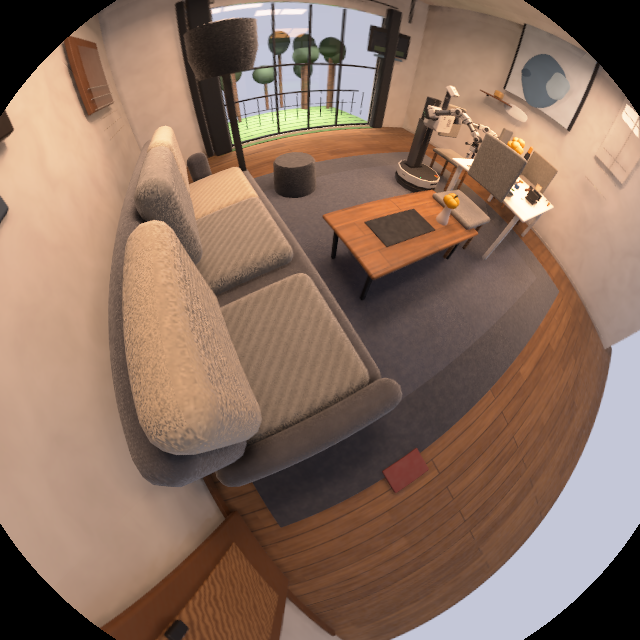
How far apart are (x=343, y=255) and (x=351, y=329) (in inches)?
35.01

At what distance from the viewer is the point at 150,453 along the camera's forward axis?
1.093 ft

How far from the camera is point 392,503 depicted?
3.650ft

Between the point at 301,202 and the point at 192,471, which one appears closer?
the point at 192,471

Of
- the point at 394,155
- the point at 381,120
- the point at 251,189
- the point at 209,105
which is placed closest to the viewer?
the point at 251,189

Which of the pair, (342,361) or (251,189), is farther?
(251,189)

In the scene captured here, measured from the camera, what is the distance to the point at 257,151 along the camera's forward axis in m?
2.783

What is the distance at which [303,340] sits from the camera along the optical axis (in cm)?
104.7

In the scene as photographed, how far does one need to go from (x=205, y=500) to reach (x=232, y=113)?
2839mm

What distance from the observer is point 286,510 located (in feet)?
3.523

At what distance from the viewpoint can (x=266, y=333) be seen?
3.460 ft

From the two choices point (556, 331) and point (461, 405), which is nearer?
point (461, 405)

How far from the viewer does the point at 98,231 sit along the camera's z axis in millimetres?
935

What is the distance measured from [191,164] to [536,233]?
4.851m

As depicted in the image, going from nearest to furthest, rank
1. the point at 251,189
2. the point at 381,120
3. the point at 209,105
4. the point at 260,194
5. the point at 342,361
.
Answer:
the point at 342,361
the point at 251,189
the point at 260,194
the point at 209,105
the point at 381,120

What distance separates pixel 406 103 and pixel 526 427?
5915 mm

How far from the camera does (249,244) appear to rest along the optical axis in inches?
50.47

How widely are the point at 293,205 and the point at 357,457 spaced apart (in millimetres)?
2280

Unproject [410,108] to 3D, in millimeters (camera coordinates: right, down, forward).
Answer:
(1959, -4578, 3151)

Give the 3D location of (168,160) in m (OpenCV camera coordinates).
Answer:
(-0.727, -0.765, 0.735)

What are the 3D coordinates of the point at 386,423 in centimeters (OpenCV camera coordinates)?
(43.0, 66.9, 133.2)

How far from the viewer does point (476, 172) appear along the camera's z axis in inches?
55.79

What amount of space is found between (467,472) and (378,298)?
1536 mm
